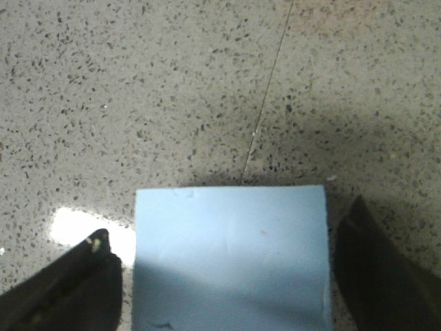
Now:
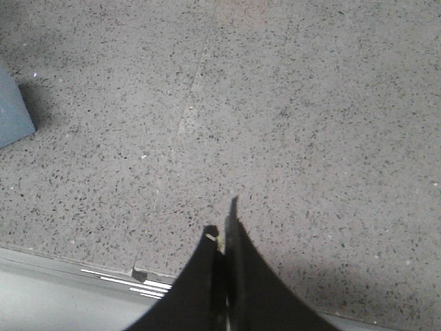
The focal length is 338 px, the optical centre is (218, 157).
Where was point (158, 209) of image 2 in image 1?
out of view
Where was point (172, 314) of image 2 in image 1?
on the gripper
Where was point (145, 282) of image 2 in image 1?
out of view
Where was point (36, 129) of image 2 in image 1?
out of view
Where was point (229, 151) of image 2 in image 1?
out of view
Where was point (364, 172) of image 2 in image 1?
out of view
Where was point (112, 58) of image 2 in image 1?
[82, 151]
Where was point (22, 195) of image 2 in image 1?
out of view
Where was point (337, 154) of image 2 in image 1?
out of view
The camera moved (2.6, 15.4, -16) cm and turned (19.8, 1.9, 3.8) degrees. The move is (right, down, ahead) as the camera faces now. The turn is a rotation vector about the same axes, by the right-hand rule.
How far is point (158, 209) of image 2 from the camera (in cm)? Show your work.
Same point in image 1: out of view, so can't triangulate
Estimated depth ~ 25.1 cm
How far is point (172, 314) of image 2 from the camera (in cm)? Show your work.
Same point in image 1: it moves with the camera, so can't triangulate
Estimated depth ~ 6.7 cm
